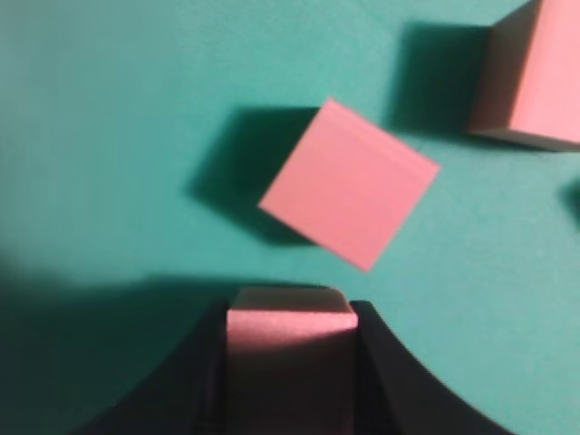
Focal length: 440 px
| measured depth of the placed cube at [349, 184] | 10.2 centimeters |
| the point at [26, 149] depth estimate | 13.7 centimeters |
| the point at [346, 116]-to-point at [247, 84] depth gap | 3.0 centimeters |
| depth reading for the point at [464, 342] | 13.6 centimeters |
